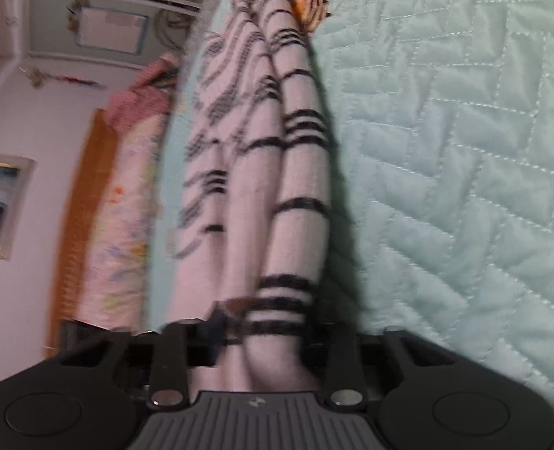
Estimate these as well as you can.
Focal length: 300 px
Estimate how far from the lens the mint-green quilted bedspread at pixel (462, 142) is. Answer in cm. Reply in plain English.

Relative to the camera, the mint-green quilted bedspread at pixel (462, 142) sits at a depth of 9.0 cm.

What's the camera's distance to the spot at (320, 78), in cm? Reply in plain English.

By my estimate, the spot at (320, 78) is 18.2 cm from the camera.

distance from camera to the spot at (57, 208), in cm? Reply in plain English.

The scene depth at the spot at (57, 208) is 160.9 cm.

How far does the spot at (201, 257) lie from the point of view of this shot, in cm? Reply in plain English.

The spot at (201, 257) is at a depth of 25.6 cm.

